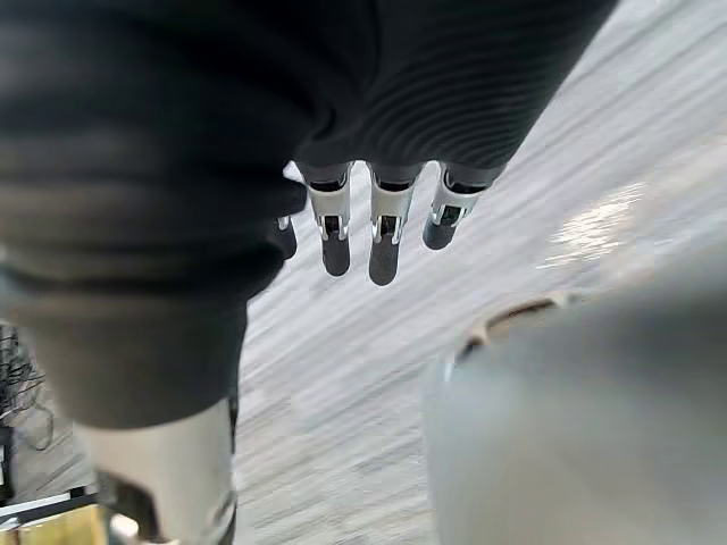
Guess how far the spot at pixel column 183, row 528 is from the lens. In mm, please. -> around 61 mm
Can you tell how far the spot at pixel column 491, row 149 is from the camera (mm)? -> around 79 mm
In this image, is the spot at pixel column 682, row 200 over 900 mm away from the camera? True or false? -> false
